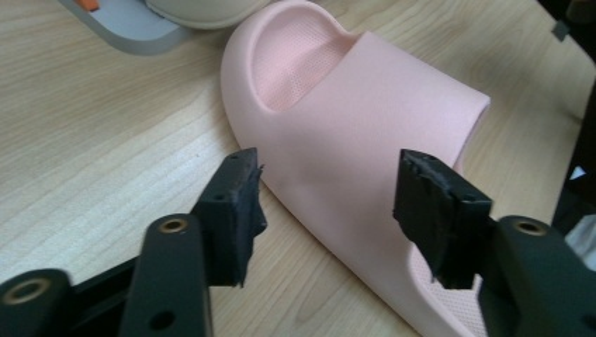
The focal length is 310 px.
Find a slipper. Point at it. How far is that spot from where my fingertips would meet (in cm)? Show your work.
Where the fingertips would meet: at (325, 174), depth ≈ 11.2 cm
Slipper: at (336, 101), depth ≈ 14.6 cm
Ahead = object depth - fingertip depth = 14.6 - 11.2 = 3.4 cm
Right of the fingertips ≈ 0.8 cm
Down from the fingertips ≈ -3.4 cm
Total distance = sqrt(ahead^2 + right^2 + down^2) = sqrt(3.4^2 + 0.8^2 + (-3.4)^2) = 4.9 cm
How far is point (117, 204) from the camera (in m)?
0.143
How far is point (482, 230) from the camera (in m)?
0.073
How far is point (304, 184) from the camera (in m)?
0.152
